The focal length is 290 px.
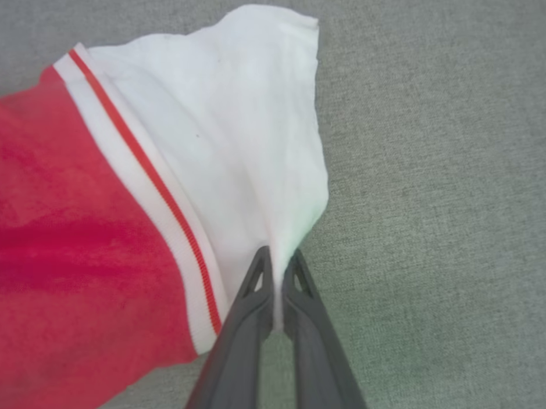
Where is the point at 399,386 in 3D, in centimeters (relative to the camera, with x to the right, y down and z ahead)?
(5.4, 7.8, 12.2)

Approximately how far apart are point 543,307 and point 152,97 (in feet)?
0.637

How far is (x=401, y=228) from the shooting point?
0.426 feet

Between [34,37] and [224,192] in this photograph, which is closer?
[224,192]

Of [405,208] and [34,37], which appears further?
[34,37]

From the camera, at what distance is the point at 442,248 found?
129 millimetres

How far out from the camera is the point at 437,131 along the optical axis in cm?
13.7

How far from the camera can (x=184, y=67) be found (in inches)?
4.96

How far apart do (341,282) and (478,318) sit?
63 millimetres

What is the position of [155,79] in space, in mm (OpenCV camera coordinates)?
(-51, -54, 124)

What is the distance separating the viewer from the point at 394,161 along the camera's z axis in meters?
0.134

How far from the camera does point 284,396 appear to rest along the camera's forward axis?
0.403 feet

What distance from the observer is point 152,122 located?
114mm

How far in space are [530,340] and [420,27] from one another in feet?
0.525

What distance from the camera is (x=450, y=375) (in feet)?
0.400

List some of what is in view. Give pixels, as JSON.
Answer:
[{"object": "jersey", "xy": [19, 226]}]

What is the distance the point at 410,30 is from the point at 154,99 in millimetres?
133
